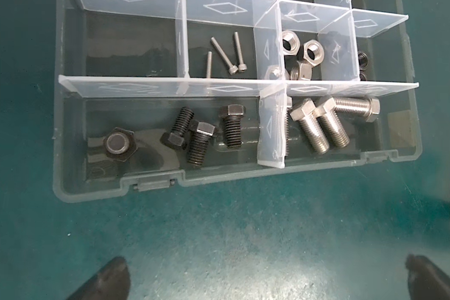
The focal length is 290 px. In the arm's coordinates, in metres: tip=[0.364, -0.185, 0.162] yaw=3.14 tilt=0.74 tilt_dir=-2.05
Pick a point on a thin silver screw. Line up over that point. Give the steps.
Thin silver screw: at (242, 67)
Spot straight below the gripper: (192, 214)
Error right in the image ≈ 0.040 m
Error up in the image ≈ 0.119 m
Image right, in the arm's axes = (cos(yaw), sin(yaw)) = (cos(3.14), sin(3.14)) = (-1.000, 0.002)
Image up, in the arm's axes = (-sin(yaw), cos(yaw)) = (-0.002, -1.000)
Move = error right × image right + error up × image up = 0.040 × (-1.000, 0.002) + 0.119 × (-0.002, -1.000) = (-0.040, -0.119) m
Goal = tip + move = (0.364, -0.185) + (-0.040, -0.119) = (0.324, -0.304) m
Length of the move = √((-0.040)² + (-0.119)²) = 0.126 m
Already lined up (within 0.02 m)? 0.126 ≥ 0.02, so no
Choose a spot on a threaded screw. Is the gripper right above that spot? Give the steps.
Threaded screw: at (231, 113)
Spot straight below the gripper: (192, 214)
Error right in the image ≈ 0.026 m
Error up in the image ≈ 0.076 m
Image right, in the arm's axes = (cos(yaw), sin(yaw)) = (cos(3.14), sin(3.14)) = (-1.000, 0.002)
Image up, in the arm's axes = (-sin(yaw), cos(yaw)) = (-0.002, -1.000)
Move = error right × image right + error up × image up = 0.026 × (-1.000, 0.002) + 0.076 × (-0.002, -1.000) = (-0.026, -0.076) m
Goal = tip + move = (0.364, -0.185) + (-0.026, -0.076) = (0.338, -0.261) m
Length of the move = √((-0.026)² + (-0.076)²) = 0.080 m
Lined up (within 0.02 m)? 0.080 ≥ 0.02, so no
